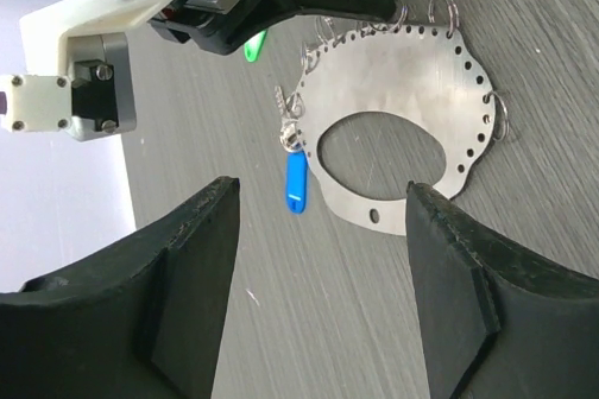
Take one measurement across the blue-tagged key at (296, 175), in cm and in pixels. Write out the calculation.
Real span ≈ 4.5 cm
Edge pixels: (295, 213), (298, 152)
Span in the image = √((298 - 295)² + (213 - 152)²) = 61 px
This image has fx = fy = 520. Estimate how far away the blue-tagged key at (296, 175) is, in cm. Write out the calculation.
Distance = focal length × real span / span in the image = 520 × 4.5 / 61 = 38.4 cm
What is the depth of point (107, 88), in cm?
18.4
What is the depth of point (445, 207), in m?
0.117
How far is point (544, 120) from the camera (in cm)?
21.4
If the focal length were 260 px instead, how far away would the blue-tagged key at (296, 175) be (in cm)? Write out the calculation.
Distance = focal length × real span / span in the image = 260 × 4.5 / 61 = 19.2 cm
